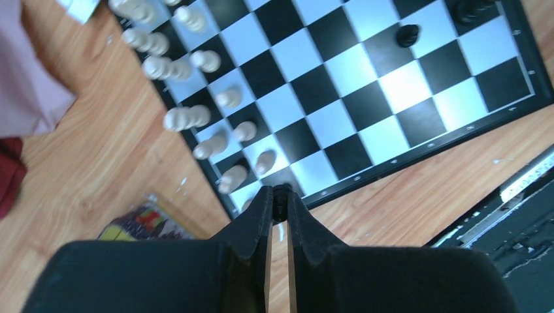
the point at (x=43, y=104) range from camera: 27.3 centimetres.
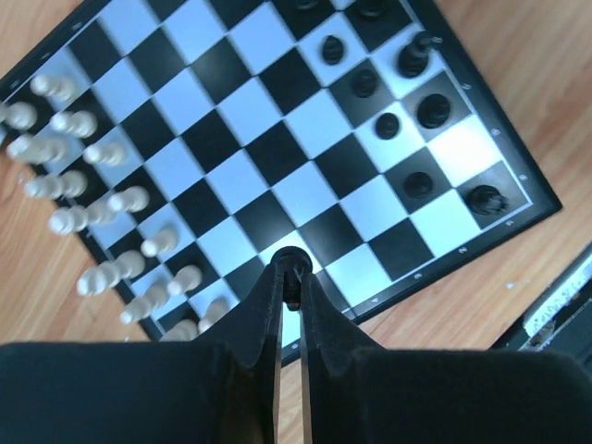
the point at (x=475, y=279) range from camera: 26.5 centimetres.
